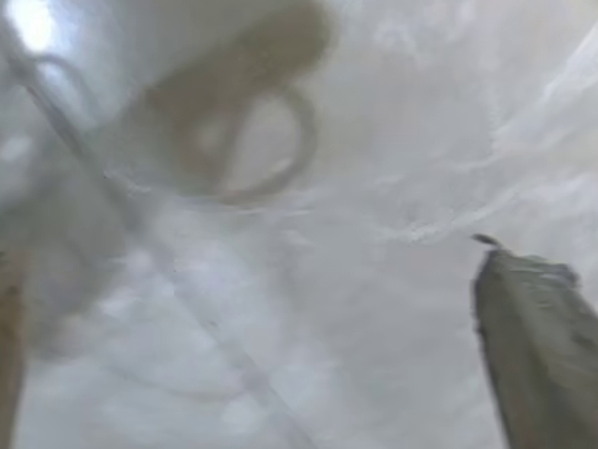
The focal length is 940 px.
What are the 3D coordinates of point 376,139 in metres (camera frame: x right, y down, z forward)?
(0.047, -0.054, 0.632)

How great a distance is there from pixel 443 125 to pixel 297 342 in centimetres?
18.1

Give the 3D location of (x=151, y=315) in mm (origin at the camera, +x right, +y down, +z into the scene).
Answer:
(-108, 65, 665)

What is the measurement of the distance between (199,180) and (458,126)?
0.563 ft

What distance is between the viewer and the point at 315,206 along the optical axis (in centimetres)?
64.5

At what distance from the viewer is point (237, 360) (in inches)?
26.76

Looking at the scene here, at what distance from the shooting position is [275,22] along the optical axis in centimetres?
60.5

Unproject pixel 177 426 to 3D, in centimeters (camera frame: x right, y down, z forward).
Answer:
(-9.4, 15.4, 69.6)

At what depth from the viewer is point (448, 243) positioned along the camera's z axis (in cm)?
65.7

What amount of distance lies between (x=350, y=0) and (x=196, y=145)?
0.132m

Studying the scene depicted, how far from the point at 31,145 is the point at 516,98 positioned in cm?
31.8

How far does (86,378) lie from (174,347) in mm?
72

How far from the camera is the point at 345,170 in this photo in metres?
0.637

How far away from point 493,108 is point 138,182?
236mm

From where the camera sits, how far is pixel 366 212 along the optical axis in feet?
2.125

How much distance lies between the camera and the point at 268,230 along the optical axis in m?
0.648

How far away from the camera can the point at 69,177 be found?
2.070 feet

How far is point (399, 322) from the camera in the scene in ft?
2.215
